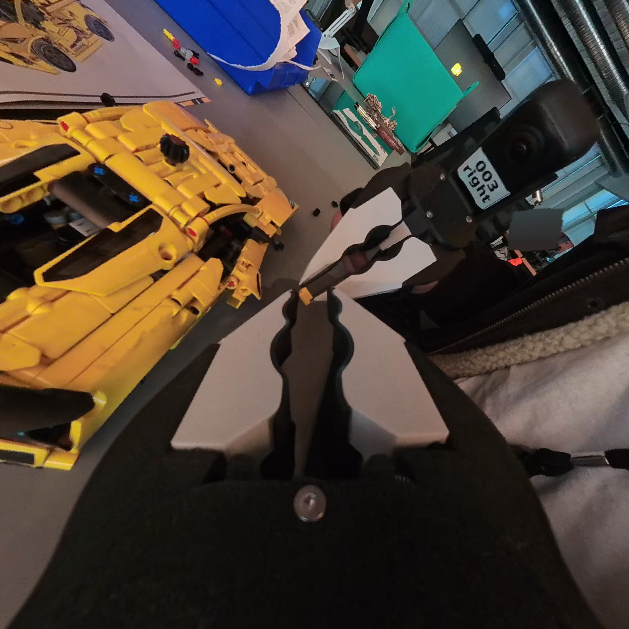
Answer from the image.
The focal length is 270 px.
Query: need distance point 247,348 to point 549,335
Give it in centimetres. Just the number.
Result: 23.7
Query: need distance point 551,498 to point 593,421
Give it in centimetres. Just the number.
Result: 5.2
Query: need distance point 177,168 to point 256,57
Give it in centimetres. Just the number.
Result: 35.8
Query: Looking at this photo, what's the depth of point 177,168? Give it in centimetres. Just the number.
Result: 14.1
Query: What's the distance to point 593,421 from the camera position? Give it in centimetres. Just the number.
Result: 15.9
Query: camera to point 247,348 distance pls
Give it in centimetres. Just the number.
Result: 9.2
